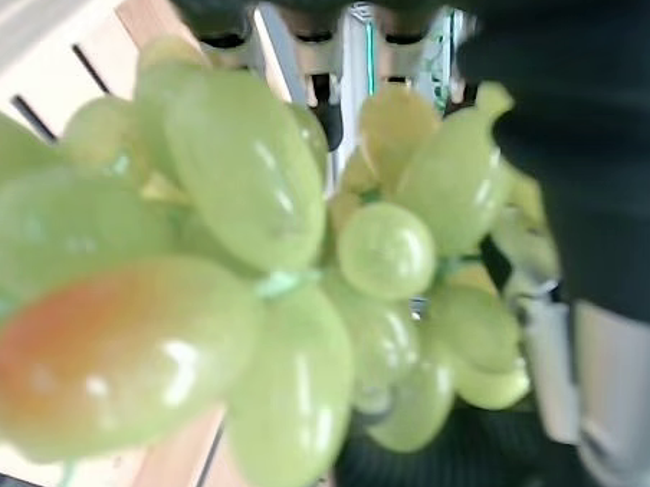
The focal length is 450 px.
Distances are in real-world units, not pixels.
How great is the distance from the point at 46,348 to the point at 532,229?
88mm

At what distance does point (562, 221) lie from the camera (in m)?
0.06

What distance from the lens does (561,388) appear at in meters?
0.07

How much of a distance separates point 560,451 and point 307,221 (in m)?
0.06

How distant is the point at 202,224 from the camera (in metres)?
0.09

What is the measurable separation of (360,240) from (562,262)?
4.0cm

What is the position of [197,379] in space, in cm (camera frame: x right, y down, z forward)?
(-1.8, 2.0, 6.7)

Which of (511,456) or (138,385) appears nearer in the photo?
(138,385)

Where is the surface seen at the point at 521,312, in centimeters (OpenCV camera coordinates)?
(3.5, 1.2, 7.6)

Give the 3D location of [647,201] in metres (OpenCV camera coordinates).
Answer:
(0.037, -0.005, 0.049)

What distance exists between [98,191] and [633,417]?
0.304 ft

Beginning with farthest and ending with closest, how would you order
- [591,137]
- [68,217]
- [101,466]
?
[101,466]
[68,217]
[591,137]

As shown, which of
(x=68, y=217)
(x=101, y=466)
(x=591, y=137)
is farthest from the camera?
(x=101, y=466)

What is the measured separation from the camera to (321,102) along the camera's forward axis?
0.15 m

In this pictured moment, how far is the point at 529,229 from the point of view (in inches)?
3.71

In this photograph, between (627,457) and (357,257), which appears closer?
(627,457)

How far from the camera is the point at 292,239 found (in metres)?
0.08

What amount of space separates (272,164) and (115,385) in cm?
4.1

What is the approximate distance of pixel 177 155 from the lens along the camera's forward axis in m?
0.08

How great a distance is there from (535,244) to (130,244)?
0.255ft

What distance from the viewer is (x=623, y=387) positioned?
6.2 centimetres

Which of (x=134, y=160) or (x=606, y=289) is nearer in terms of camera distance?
(x=606, y=289)

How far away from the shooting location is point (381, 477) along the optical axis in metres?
0.10
